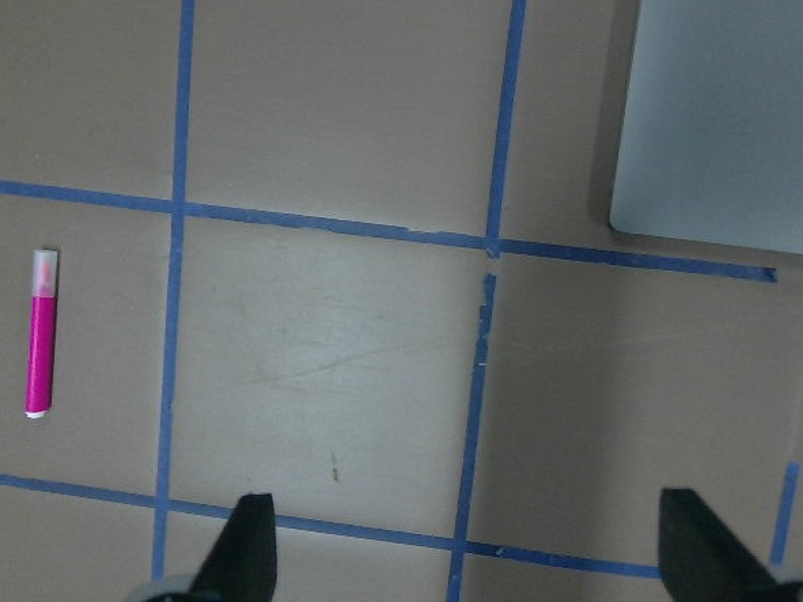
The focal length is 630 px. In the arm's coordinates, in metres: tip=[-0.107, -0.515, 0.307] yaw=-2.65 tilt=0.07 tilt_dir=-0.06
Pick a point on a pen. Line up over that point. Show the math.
Pen: at (44, 310)
Where the gripper would land: (459, 322)
Gap right in the image ≈ -0.321 m
Gap up in the image ≈ 0.013 m
Image right, in the arm's axes = (cos(yaw), sin(yaw)) = (cos(-2.65), sin(-2.65)) = (-0.882, -0.472)
Image up, in the arm's axes = (-sin(yaw), cos(yaw)) = (0.472, -0.882)
Move = gap right × image right + gap up × image up = -0.321 × (-0.882, -0.472) + 0.013 × (0.472, -0.882) = (0.289, 0.140) m
Goal = tip + move = (-0.107, -0.515) + (0.289, 0.140) = (0.182, -0.375) m
Length of the move = √(0.289² + 0.140²) = 0.321 m
Lined up already (within 0.02 m)? 0.321 ≥ 0.02, so no
